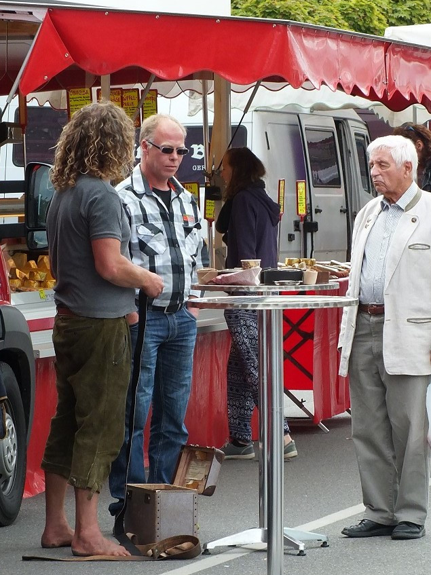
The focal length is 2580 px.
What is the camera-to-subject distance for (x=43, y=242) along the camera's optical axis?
13.7m

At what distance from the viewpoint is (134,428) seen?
42.0ft

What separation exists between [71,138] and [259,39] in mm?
3095

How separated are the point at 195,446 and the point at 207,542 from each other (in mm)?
584

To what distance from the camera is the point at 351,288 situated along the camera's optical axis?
43.3 ft

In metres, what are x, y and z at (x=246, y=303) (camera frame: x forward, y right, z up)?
(10.05, 0.12, -0.06)

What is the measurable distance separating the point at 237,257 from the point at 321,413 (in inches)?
87.5

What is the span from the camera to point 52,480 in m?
12.1

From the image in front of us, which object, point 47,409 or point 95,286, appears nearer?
point 95,286

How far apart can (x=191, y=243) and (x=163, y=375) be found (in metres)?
0.69

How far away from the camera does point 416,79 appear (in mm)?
18101

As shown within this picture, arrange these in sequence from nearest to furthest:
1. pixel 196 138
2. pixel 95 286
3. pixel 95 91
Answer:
1. pixel 95 286
2. pixel 95 91
3. pixel 196 138

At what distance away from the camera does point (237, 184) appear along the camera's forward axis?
57.3 ft

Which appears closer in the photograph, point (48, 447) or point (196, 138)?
point (48, 447)

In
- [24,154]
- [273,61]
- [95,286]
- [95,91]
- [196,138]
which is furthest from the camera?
[196,138]

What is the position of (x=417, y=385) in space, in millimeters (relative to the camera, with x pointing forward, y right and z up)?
(12706, 997, -485)

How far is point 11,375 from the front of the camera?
13.4m

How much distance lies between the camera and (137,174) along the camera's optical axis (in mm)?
13011

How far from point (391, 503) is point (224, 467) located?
3.57 m

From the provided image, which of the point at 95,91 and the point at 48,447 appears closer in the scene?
the point at 48,447

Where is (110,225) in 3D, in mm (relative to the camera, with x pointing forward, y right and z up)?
(11477, -464, 277)

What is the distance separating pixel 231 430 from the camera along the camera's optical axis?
17.1 meters

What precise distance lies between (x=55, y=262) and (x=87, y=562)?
1.39 metres
